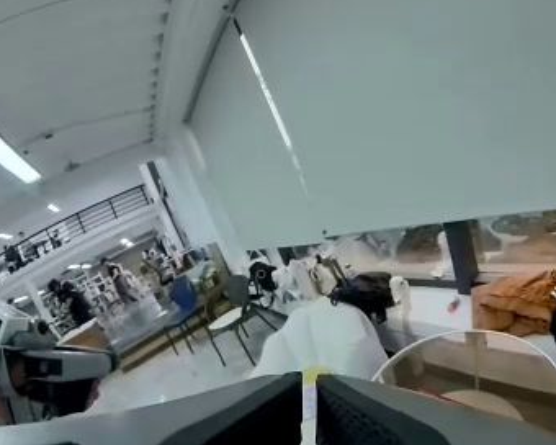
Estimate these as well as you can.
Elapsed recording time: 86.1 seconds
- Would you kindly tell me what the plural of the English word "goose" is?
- The plural of "goose" is "geese".
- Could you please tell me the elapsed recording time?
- The elapsed recording time is 86.1 seconds.
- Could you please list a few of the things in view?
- Chairs, window blinds, a railing, ceiling lights
- Depth to the spot at x=358, y=226, please. Round it.
- approx. 1.3 meters
- does the spot at x=89, y=323 sit closer to the lens than the table seen at x=481, y=359 does
True or false?
- false
- Can you tell how far the spot at x=339, y=172 is from the camera? Round it.
- approx. 1.3 meters
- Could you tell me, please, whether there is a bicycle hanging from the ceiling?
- No, there is no bicycle hanging from the ceiling.
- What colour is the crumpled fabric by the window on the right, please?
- Orange-brown
- Along the viewing direction, how far away is the spot at x=290, y=58? Round it.
- approx. 1.2 meters
